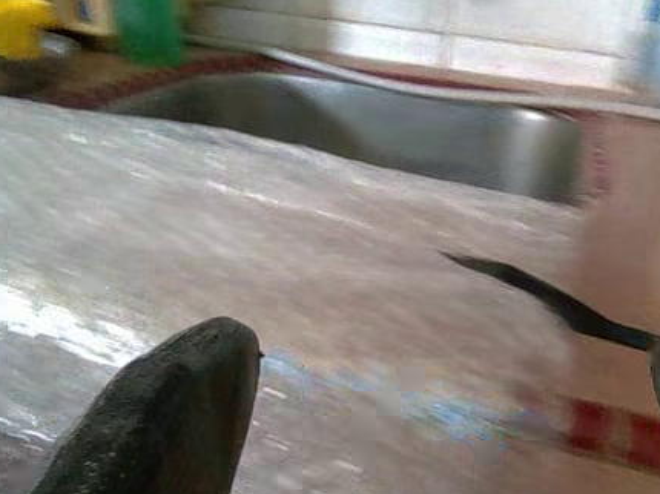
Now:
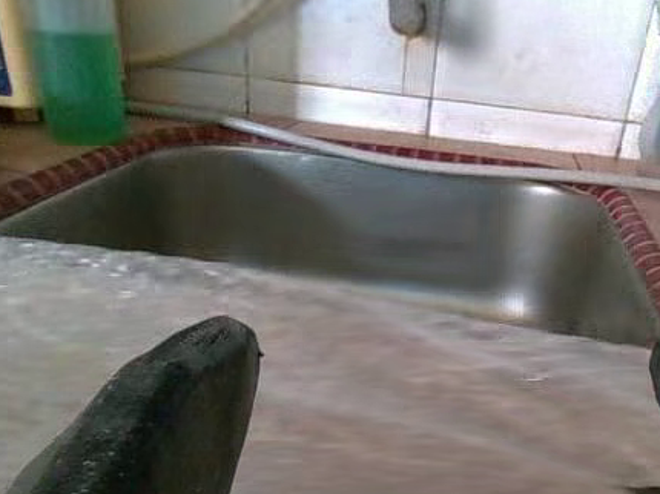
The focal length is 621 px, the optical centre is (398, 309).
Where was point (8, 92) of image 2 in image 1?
[90, 21]
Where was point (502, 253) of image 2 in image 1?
[500, 174]
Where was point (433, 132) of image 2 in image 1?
[451, 66]
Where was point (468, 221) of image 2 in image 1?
[471, 144]
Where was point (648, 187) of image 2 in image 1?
[630, 113]
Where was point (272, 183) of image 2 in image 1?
[304, 106]
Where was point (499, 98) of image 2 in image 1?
[510, 35]
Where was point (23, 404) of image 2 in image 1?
[73, 191]
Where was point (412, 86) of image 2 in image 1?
[432, 23]
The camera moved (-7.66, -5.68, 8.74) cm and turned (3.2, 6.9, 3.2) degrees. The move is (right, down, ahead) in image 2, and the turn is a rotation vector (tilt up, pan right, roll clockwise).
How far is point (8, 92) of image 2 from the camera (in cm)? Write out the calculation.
Match in image 1: (90, 21)
Lens distortion: small
With the camera's turn undone = (90, 21) rotated by (-3.2, -6.9, -3.2) degrees = (-16, 64)
Disparity in y = 64 − 92 = -28 px
Pixels from centre = 64 − 309 = -245 px
Depth = (focal length × move down − pixels from centre × move ahead) / disparity = (621 × (-5.68) − (-245) × 8.74) / (-28) = (-3527.28 − (-2141.3)) / (-28) = -1385.98 / (-28) = 49.5 cm
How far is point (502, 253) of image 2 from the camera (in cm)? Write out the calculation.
Match in image 1: (500, 174)
Lens distortion: small
With the camera's turn undone = (500, 174) rotated by (-3.2, -6.9, -3.2) degrees = (417, 208)
Disparity in x = 417 − 502 = -85 px
Pixels from centre = 417 − 398 = 19 px
Depth = (focal length × move right − pixels from centre × move ahead) / disparity = (621 × (-7.66) − 19 × 8.74) / (-85) = (-4756.86 − 166.06) / (-85) = -4922.92 / (-85) = 57.9 cm
